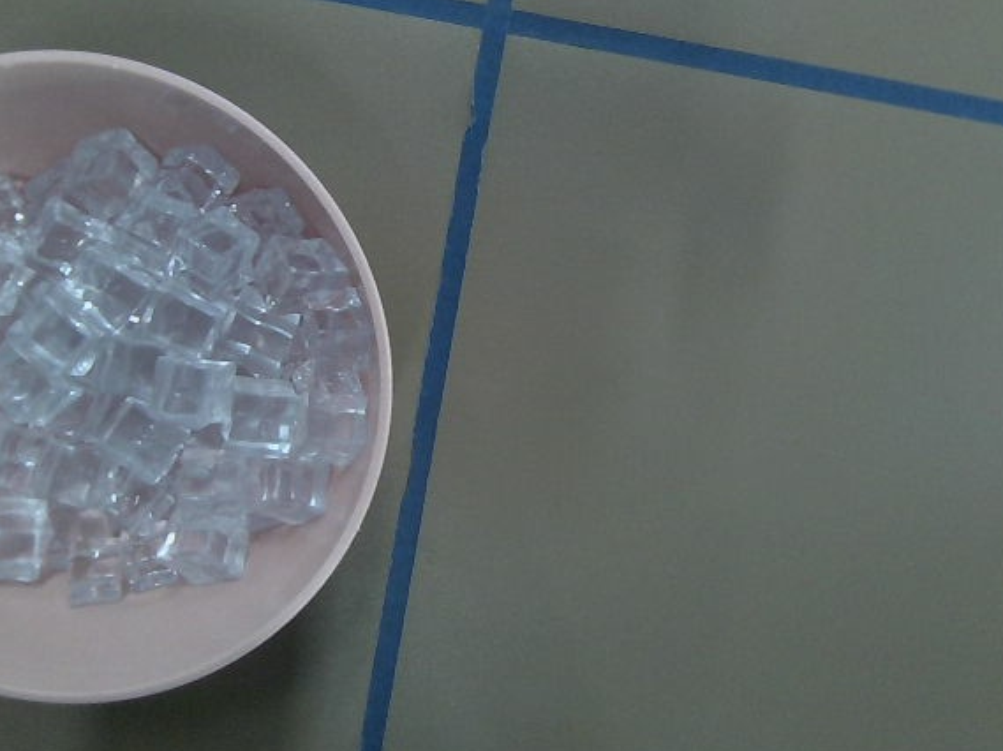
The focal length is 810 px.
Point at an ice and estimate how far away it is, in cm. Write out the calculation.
Location: (13, 533)
Opposite edges: (14, 498), (14, 580)
Span in the image = 580 - 498 = 82 px
Real span ≈ 3.0 cm
Distance from the camera = focal length · real span / span in the image = 810 · 3.0 / 82 = 29.6 cm
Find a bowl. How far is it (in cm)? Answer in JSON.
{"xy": [9, 113], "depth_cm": 26.9}
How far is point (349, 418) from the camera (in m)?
0.291
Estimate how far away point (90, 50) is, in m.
0.339
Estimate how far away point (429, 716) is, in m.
0.364
